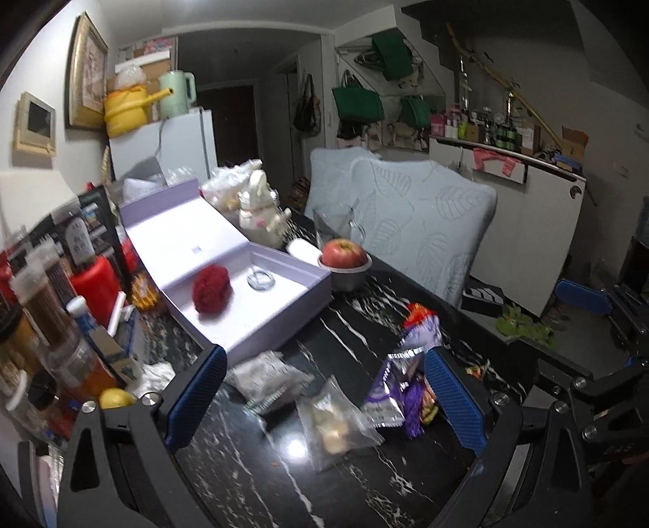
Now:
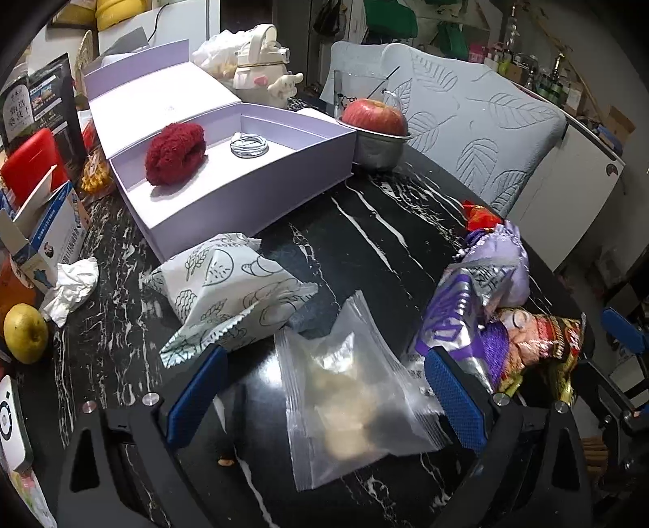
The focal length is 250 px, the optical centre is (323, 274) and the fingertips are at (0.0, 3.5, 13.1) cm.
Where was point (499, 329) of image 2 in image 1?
[420, 382]
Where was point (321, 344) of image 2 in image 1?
[316, 399]
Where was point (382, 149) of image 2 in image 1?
[350, 278]
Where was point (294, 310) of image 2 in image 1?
[304, 388]
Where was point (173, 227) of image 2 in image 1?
[234, 350]
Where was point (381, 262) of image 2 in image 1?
[352, 357]
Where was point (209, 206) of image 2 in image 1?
[252, 338]
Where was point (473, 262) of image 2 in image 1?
[403, 348]
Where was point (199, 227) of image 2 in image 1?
[247, 349]
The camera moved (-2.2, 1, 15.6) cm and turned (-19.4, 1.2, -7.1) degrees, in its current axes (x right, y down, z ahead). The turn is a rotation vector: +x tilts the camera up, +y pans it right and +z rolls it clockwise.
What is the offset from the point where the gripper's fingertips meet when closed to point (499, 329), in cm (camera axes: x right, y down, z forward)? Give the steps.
In image 1: (420, 382)
Lens distortion: too large to triangulate
Depth ≈ 13.7 cm
Right of the camera ≈ 12.1 cm
Down from the camera ≈ 3.7 cm
From the fingertips = (right, down, depth) − fingertips = (12.1, 3.7, 13.7) − (0.0, 3.5, 13.1) = (12.1, 0.2, 0.6) cm
Between the fingers? no
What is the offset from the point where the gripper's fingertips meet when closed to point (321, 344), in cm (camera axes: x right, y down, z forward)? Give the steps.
In image 1: (316, 399)
Lens distortion: too large to triangulate
Depth ≈ 14.8 cm
Right of the camera = (x − centre x) × depth ÷ focal length = (321 − 323) × 14.8 ÷ 250 = -0.1 cm
Down from the camera = (y − centre y) × depth ÷ focal length = (344 − 274) × 14.8 ÷ 250 = 4.1 cm
From the fingertips = (right, down, depth) − fingertips = (-0.1, 4.1, 14.8) − (0.0, 3.5, 13.1) = (-0.1, 0.6, 1.7) cm
Between the fingers? maybe
